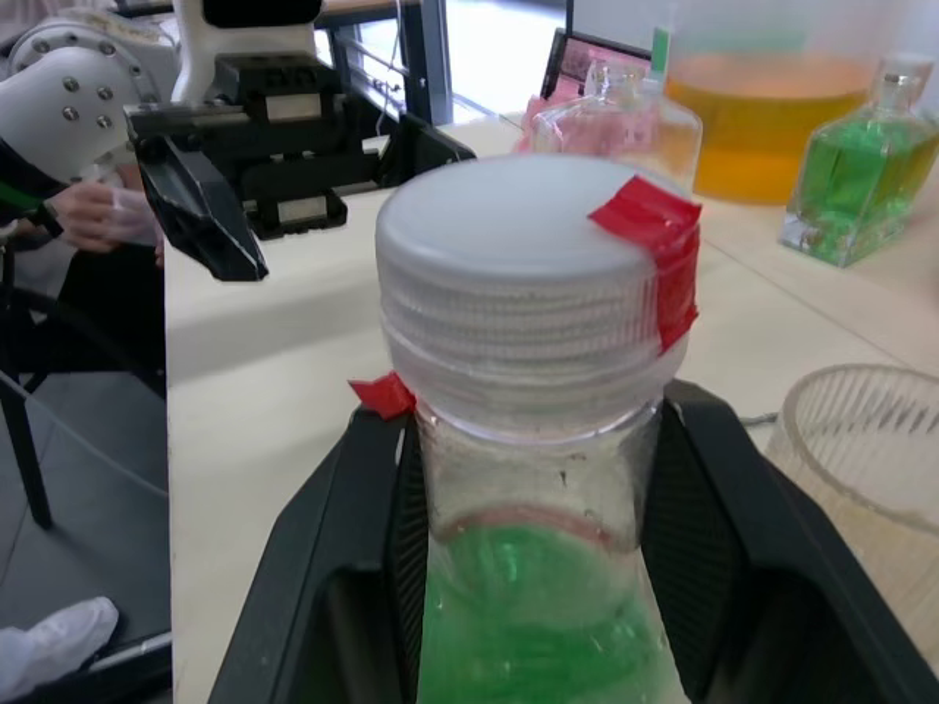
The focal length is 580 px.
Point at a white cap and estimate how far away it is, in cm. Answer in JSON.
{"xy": [520, 321], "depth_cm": 5.9}
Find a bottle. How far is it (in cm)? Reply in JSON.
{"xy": [869, 160], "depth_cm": 37.7}
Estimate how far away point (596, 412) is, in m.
0.07
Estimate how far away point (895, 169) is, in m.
0.39
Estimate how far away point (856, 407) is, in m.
0.20
